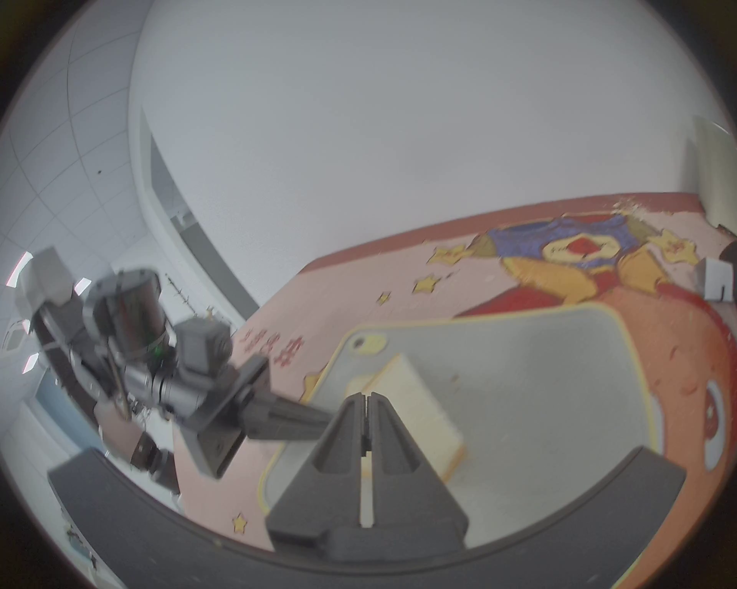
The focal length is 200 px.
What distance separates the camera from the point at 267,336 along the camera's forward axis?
35.2 cm

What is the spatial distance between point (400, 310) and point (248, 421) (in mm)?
183

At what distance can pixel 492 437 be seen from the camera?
8.7 centimetres

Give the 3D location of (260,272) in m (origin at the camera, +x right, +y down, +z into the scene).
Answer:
(-0.565, -0.118, 0.971)

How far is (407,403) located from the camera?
0.391ft

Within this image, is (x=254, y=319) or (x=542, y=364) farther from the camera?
(x=254, y=319)

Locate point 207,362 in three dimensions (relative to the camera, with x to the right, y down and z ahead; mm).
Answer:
(-106, 45, 107)

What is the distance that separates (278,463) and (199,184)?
1235mm

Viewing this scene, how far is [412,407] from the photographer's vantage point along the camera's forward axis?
118 millimetres

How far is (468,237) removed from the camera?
0.288 metres

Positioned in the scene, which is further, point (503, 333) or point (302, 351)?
point (302, 351)

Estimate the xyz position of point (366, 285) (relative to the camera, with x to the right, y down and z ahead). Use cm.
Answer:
(-0.2, -1.6, 32.2)

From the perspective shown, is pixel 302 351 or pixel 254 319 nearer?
pixel 302 351

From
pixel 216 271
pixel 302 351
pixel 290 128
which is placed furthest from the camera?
pixel 216 271

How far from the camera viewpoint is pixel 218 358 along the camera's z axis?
0.114 meters

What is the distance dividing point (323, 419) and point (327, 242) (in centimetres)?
53.5

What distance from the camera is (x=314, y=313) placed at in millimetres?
330

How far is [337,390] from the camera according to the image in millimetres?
171

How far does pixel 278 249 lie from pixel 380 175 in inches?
21.09

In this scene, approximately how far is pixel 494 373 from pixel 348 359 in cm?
13.5

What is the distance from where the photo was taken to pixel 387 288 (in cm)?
28.0

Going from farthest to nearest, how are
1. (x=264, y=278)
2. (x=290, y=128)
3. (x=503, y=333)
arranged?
(x=264, y=278), (x=290, y=128), (x=503, y=333)

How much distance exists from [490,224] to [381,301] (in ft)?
0.743
